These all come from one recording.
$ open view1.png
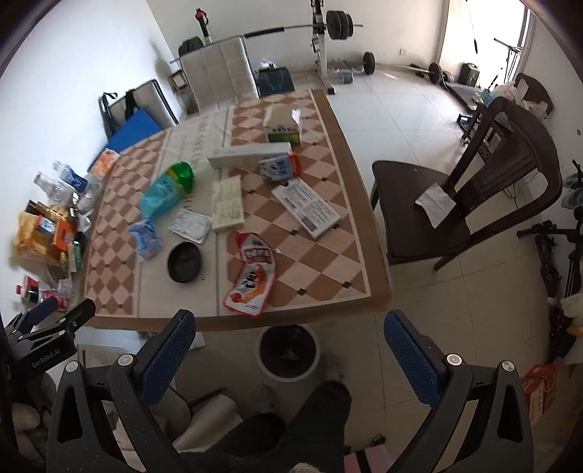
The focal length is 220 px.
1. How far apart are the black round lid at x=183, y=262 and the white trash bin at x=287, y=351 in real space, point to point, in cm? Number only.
66
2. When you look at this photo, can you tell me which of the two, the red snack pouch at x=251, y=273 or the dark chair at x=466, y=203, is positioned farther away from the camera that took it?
dark chair
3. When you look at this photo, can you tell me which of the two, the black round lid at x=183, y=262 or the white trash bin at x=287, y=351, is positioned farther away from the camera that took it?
white trash bin
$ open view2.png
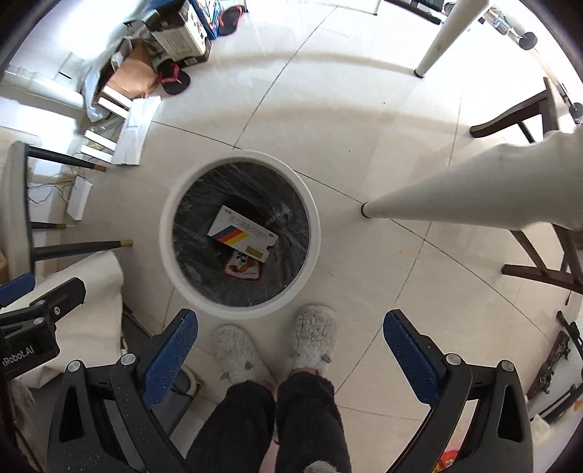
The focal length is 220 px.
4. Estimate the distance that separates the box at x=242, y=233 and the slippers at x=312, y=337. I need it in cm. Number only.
30
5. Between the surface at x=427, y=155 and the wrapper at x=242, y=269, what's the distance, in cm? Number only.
61
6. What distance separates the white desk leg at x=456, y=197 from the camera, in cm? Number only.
18
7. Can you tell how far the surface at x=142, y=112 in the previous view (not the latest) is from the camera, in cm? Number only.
85
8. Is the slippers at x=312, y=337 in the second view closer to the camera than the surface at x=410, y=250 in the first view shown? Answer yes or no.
Yes
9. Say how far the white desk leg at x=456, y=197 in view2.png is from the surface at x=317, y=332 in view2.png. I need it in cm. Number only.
44
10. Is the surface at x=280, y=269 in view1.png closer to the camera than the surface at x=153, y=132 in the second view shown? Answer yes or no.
Yes
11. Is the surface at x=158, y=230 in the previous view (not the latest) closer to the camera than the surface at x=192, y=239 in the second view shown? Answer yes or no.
No
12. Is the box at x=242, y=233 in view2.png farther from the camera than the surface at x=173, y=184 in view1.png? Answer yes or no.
No
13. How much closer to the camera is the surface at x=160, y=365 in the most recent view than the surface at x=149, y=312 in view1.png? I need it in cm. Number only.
41
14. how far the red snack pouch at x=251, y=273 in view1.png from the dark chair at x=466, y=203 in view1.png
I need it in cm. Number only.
89
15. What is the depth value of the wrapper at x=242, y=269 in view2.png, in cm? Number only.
48
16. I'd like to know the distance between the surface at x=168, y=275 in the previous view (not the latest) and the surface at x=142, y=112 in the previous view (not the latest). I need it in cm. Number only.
100
